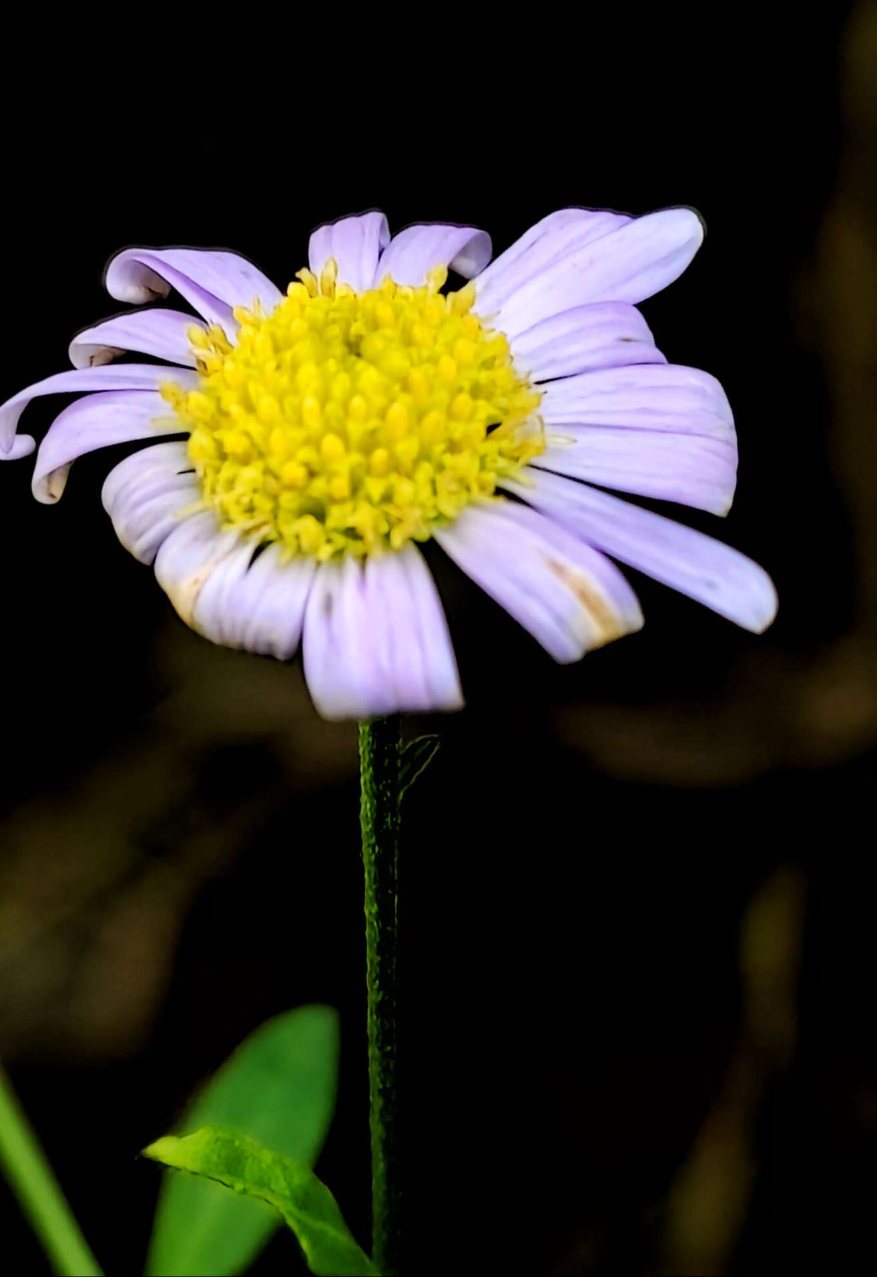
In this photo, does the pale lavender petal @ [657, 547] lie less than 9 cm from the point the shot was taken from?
yes

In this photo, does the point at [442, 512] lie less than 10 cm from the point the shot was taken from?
yes

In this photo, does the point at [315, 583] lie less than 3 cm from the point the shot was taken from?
no

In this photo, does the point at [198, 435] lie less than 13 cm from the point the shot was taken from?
yes

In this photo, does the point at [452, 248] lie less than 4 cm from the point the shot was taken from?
no

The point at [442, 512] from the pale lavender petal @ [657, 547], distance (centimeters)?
0.8 cm

